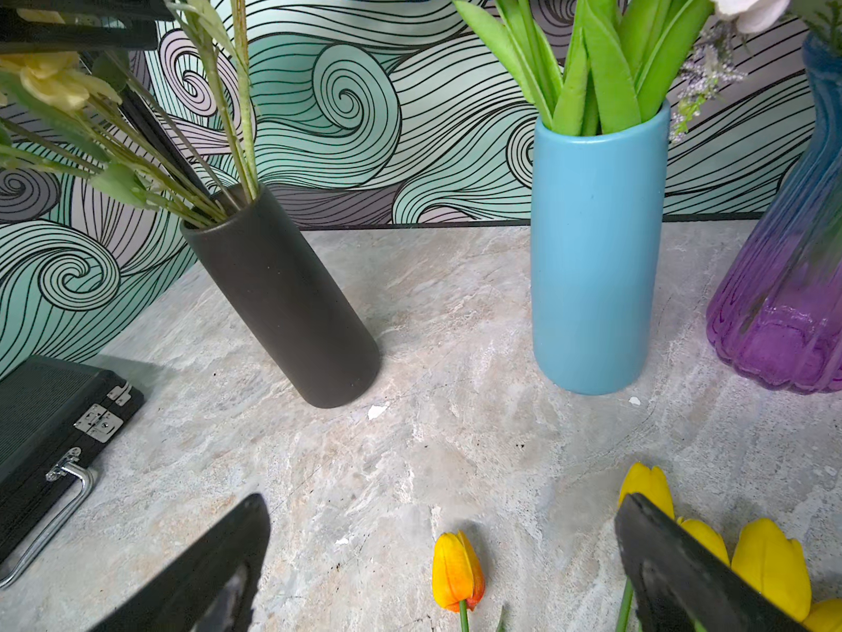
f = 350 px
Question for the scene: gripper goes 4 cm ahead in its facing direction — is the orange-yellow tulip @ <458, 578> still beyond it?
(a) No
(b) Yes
(b)
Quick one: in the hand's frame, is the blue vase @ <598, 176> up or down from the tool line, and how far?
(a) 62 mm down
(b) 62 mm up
(b)
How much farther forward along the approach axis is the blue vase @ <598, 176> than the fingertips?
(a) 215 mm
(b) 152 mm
(b)
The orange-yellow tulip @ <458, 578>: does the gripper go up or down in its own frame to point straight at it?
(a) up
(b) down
(b)
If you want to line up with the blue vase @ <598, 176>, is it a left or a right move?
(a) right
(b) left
(a)
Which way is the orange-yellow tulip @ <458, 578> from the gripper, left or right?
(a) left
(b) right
(b)
